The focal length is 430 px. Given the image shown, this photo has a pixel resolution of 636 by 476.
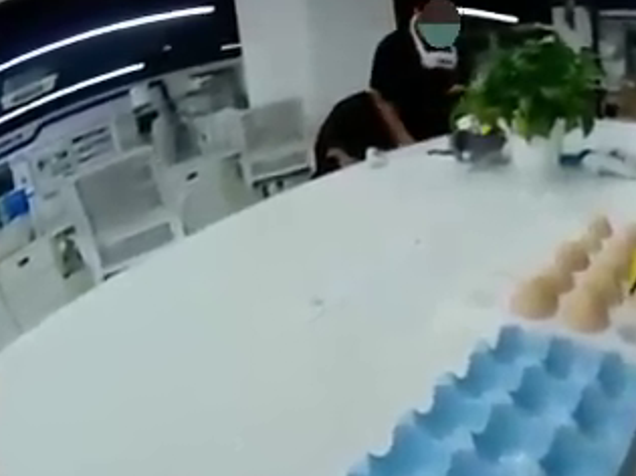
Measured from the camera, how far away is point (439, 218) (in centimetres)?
72.2

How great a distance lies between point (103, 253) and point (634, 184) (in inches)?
80.02

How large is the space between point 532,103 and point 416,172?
0.364 m

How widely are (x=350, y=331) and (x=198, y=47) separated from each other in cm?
606.1

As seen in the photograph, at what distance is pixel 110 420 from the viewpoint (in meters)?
0.415

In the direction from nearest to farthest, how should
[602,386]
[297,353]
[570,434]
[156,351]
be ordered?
[570,434] < [602,386] < [297,353] < [156,351]

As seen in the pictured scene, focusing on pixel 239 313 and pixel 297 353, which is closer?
pixel 297 353

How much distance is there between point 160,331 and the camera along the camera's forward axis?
58.6cm

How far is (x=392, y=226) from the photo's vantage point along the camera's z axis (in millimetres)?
735

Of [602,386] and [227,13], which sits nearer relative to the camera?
[602,386]

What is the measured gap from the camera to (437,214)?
74.9 cm

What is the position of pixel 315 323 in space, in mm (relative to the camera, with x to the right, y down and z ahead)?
(-4, 98, 491)

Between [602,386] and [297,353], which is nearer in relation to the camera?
[602,386]

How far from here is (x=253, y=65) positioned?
383.9 centimetres

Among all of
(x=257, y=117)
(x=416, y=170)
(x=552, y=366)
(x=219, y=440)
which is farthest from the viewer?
(x=257, y=117)

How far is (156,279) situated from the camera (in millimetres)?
803

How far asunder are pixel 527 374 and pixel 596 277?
0.515 feet

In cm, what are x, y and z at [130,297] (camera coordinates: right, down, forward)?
(-36.0, 9.3, 75.2)

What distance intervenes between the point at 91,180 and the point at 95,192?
0.064 meters

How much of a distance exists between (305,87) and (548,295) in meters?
3.290

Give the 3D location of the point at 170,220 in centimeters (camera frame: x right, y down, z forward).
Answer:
(-70.4, -10.0, 195.6)

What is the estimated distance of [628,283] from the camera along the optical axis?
1.141 feet

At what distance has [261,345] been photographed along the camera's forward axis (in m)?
0.478
